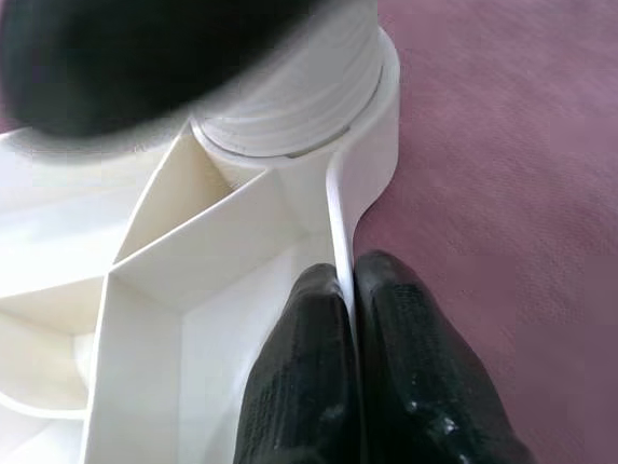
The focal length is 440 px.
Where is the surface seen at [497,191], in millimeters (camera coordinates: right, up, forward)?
(56, 12, 129)

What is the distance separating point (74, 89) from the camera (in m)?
0.071

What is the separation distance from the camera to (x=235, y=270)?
13.8 cm

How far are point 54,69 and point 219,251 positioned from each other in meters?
0.070

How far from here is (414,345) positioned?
6.2 cm

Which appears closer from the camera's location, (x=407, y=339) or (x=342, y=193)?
(x=407, y=339)

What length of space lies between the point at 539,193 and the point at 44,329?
0.529 feet

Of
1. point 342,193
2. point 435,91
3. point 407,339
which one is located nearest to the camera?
point 407,339

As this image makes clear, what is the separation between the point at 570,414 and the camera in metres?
0.098

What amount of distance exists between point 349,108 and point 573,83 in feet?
0.278

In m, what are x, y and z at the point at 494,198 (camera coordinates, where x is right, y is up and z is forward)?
(0.055, 0.010, 0.129)

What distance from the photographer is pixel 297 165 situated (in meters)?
0.113

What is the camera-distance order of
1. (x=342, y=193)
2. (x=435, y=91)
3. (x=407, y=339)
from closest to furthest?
1. (x=407, y=339)
2. (x=342, y=193)
3. (x=435, y=91)

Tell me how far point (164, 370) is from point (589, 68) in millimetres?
161

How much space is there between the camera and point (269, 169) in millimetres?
120

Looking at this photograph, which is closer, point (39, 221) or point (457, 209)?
point (457, 209)

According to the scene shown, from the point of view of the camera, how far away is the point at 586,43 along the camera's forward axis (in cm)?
14.3

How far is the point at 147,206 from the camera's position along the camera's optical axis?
0.463ft

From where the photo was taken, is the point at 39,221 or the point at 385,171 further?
the point at 39,221

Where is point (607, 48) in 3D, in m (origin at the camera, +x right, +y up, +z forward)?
(0.096, 0.059, 0.140)

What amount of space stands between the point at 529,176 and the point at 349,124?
61mm

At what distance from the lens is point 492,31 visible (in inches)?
6.20

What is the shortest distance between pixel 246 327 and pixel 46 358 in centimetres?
6.6
